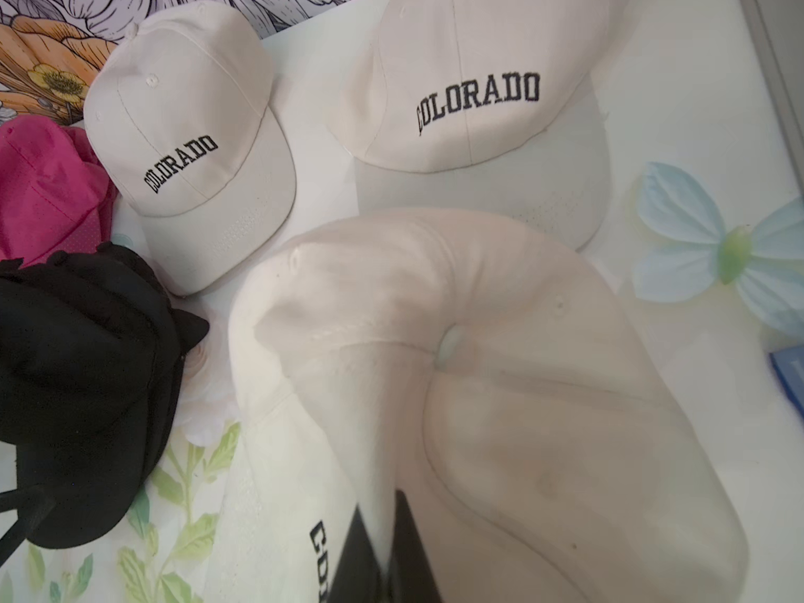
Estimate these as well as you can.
Prompt: In a depth map coloured red for near and blue for far, would the black cap at (48, 349) be bluer than the pink cap at (40, 185)?
Response: no

Prompt: With view-space z negative in front of the camera, would the pink cap at (40, 185) or the black cap at (48, 349) have a z of smaller magnitude? Answer the black cap at (48, 349) or the pink cap at (40, 185).
Response: the black cap

Prompt: Turn this picture through a half turn: is the pink cap at (40, 185) then on the right or left of it?
Response: right

Prompt: Seen from the camera, which direction should I sweep my arm to get from the cream brim at (202, 240) over to the pink cap at (40, 185): right or left?
Response: left

Prompt: When the black cap at (48, 349) is pulled away from the cream brim at (202, 240), which side of the black cap at (48, 349) goes first, right or left?
Response: left

